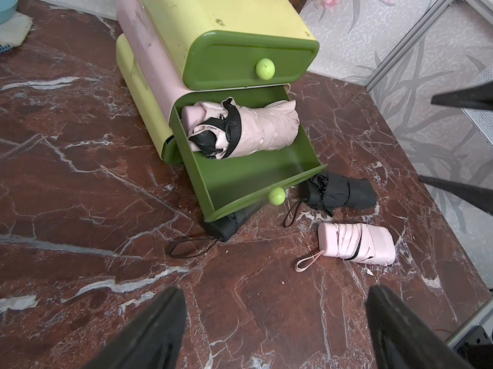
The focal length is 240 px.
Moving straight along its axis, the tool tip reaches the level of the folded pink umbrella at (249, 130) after 236 millimetres.
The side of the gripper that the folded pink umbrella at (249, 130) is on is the left.
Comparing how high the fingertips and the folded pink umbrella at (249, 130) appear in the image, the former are lower.
